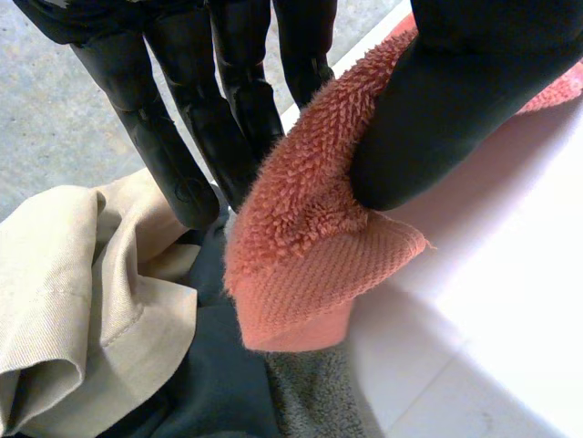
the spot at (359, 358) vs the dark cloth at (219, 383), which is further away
Probably the spot at (359, 358).
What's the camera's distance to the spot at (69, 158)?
Roughly 55.6 cm.
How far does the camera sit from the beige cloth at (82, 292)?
That's 15.4 cm.
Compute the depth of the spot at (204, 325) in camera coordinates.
I'd estimate 18.6 cm.
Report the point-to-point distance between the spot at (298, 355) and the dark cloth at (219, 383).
It comes to 4.9 cm.
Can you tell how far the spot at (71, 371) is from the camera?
Around 13.9 cm.
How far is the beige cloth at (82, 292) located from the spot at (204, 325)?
Looks like 6.0 cm.
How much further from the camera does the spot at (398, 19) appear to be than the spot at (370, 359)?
Around 47.2 cm, I think.
